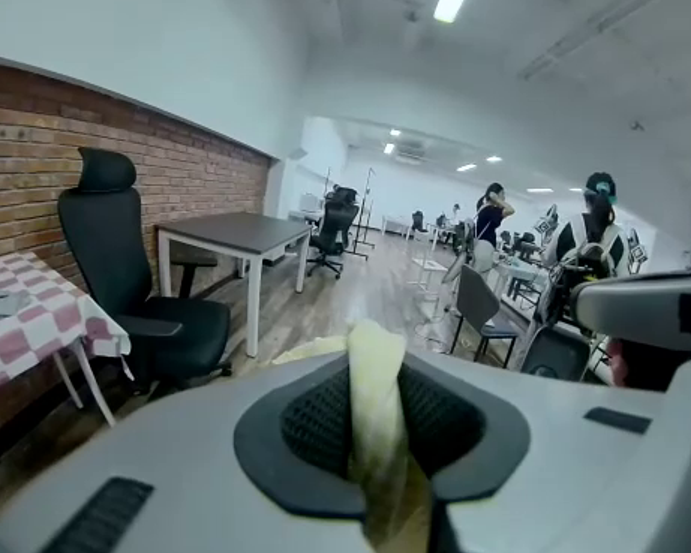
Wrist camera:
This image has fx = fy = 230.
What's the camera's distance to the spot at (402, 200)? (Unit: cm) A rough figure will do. 509 centimeters
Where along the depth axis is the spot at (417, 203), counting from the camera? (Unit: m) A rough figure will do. 5.08 meters
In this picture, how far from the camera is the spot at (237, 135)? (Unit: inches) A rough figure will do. 62 inches
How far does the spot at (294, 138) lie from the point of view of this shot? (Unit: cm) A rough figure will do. 244 centimeters
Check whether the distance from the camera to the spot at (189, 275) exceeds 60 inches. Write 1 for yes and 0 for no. 0
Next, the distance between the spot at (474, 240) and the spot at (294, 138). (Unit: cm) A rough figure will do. 243 centimeters
